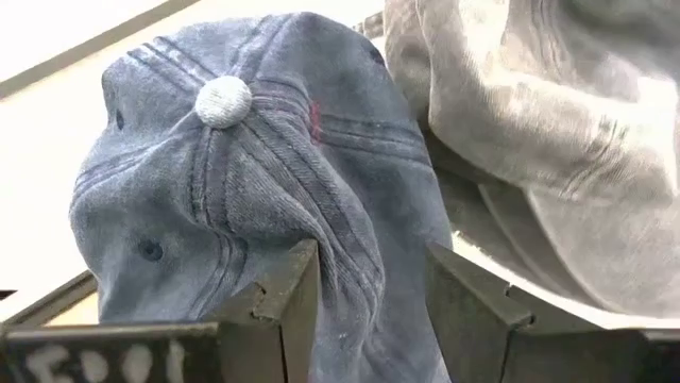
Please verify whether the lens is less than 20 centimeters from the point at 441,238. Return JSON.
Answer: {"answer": true}
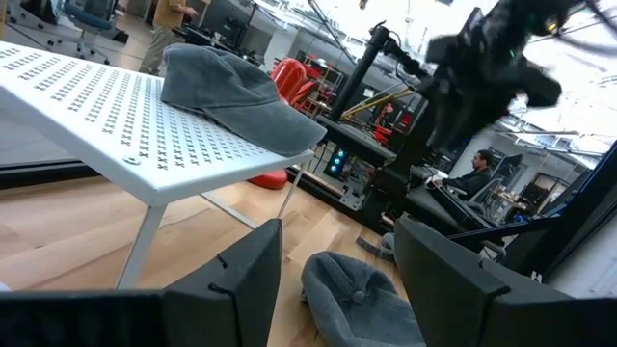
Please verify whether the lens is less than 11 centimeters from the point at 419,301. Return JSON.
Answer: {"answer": true}
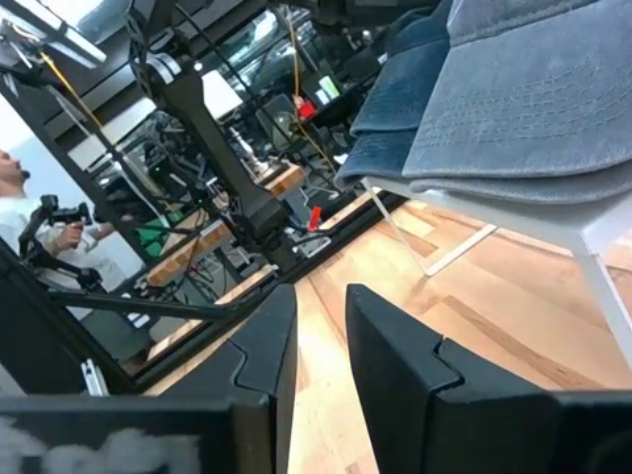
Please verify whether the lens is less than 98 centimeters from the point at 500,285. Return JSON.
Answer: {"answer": true}
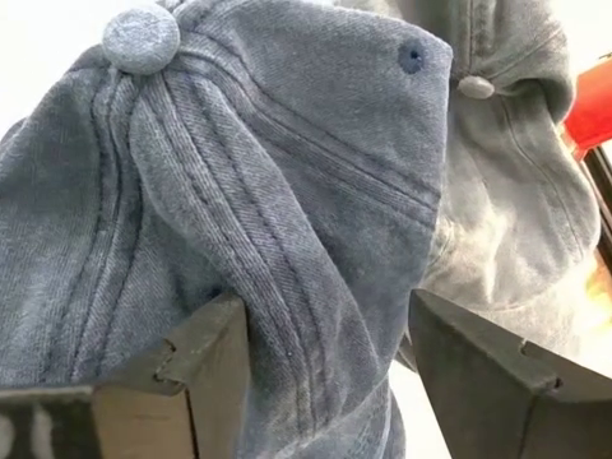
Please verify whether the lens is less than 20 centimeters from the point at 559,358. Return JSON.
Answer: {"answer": true}
